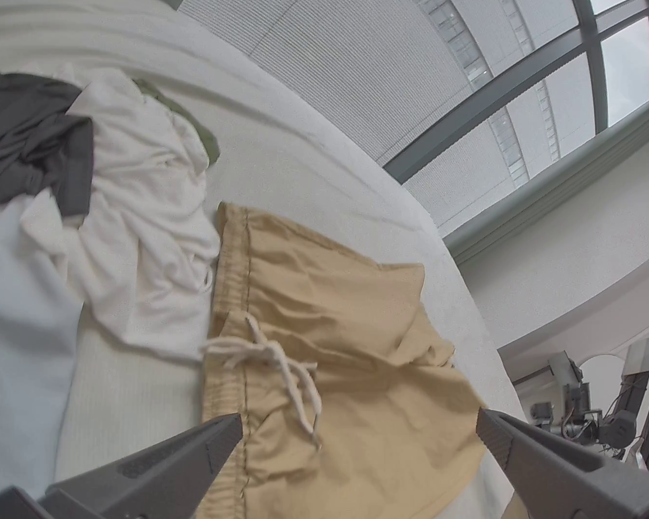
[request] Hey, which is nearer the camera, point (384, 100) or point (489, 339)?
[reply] point (489, 339)
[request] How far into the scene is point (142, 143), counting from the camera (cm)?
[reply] 18.2
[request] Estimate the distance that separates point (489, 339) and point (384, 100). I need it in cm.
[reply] 126.2
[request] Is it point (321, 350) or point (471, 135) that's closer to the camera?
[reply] point (321, 350)
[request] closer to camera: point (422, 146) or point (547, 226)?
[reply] point (422, 146)
